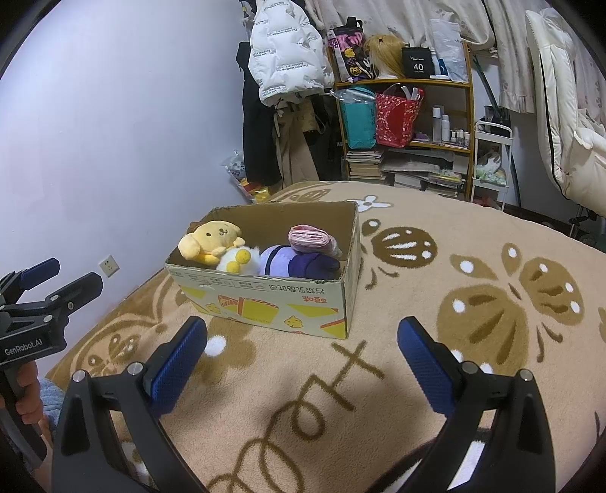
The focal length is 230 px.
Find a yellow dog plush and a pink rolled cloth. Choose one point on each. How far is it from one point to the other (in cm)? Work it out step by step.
Yellow dog plush: at (210, 238), depth ≈ 29.1 cm
Pink rolled cloth: at (308, 236), depth ≈ 24.6 cm
Gap in the image plane ≈ 12.7 cm
Depth gap = 29.1 - 24.6 = 4.5 cm
Total distance = √(gap in the image plane² + depth gap²) = √(12.7² + 4.5²) = 13.5 cm
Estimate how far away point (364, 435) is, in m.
0.173
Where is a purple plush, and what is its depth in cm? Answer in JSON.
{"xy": [298, 261], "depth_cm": 24.9}
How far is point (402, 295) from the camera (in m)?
0.302
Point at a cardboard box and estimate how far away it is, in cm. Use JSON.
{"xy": [266, 299], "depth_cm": 25.3}
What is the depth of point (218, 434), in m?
0.189
